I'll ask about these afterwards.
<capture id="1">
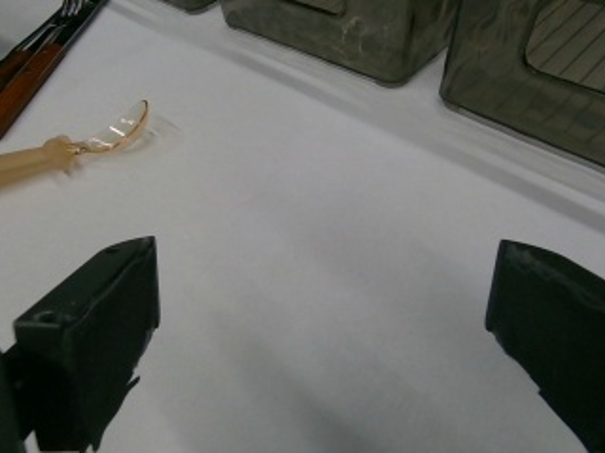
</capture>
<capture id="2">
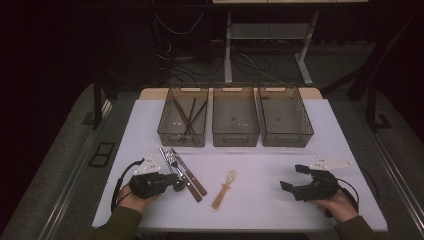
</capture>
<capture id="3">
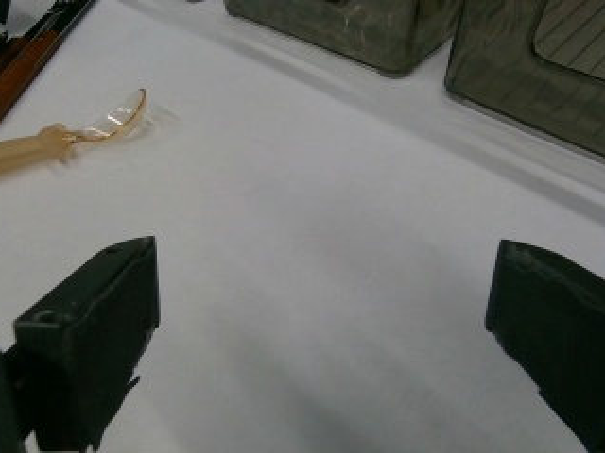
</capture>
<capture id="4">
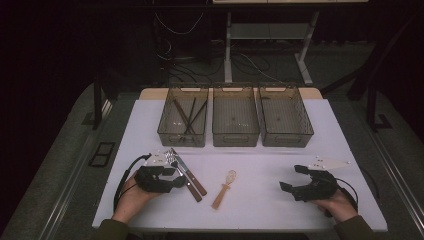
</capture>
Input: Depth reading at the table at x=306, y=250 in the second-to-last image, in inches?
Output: About 6.4 in.
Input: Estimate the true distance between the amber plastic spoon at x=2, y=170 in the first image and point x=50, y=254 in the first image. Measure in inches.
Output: About 2.5 in.
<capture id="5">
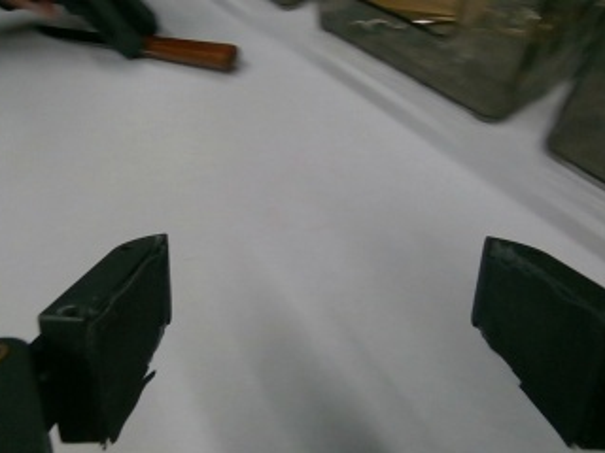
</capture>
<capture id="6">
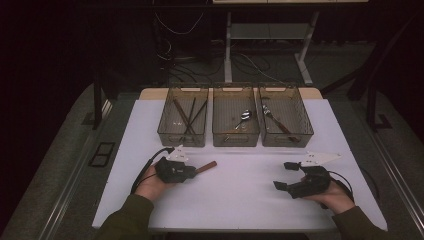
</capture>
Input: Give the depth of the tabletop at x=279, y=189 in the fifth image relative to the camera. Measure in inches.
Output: About 7.7 in.
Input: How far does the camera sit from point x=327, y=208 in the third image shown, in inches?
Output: About 6.8 in.
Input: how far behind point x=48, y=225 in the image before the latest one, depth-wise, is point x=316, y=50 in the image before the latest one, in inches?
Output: About 2.7 in.
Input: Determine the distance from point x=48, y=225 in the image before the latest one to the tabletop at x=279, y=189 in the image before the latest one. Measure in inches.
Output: About 4.5 in.
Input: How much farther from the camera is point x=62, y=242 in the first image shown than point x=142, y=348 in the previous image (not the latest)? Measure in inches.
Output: 4.2 in.
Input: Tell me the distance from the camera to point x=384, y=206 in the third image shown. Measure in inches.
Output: About 6.7 in.
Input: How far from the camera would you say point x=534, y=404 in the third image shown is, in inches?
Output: About 4.8 in.
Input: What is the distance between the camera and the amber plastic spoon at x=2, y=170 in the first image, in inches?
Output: About 8.0 in.
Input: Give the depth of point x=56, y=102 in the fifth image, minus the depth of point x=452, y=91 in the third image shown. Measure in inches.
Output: 2.3 in.
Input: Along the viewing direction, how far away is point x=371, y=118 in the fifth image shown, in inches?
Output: About 8.6 in.
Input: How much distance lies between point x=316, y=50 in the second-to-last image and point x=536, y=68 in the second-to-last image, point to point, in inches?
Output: About 5.1 in.
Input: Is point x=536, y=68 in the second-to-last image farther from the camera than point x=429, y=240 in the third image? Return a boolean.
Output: True
